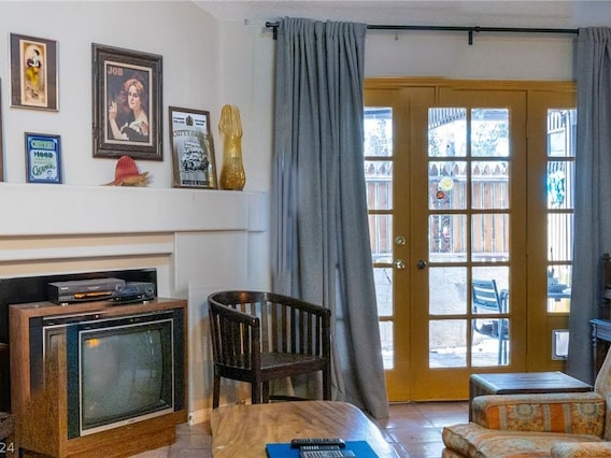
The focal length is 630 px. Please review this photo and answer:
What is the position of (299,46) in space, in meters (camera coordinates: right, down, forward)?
(-0.04, -1.11, 3.84)

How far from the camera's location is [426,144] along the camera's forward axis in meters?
4.10

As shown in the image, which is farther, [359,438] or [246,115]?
[246,115]

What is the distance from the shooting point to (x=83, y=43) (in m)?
3.26

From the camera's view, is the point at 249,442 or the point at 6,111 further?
the point at 6,111

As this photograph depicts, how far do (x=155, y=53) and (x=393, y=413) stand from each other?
2580 millimetres

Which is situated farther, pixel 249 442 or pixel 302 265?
pixel 302 265

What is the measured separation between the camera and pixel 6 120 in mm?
2999

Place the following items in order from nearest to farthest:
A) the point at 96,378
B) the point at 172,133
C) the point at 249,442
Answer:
the point at 249,442 → the point at 96,378 → the point at 172,133

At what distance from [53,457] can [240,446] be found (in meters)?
1.20

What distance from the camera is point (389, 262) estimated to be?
13.4ft

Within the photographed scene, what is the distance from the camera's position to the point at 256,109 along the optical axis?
3942mm

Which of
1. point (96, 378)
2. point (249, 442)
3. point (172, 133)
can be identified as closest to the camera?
point (249, 442)

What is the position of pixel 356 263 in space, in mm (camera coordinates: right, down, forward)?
(312, 214, 3867)

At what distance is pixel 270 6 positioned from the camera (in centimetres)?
379

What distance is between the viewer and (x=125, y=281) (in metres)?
3.36

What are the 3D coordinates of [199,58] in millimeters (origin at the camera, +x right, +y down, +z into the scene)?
(-637, -1024, 3777)

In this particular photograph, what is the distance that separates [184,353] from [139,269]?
0.54 m

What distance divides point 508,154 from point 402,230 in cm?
86

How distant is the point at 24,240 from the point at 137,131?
0.88m

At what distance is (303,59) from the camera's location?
3.82 metres

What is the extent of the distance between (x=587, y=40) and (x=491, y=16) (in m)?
0.64

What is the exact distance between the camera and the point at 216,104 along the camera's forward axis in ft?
12.7
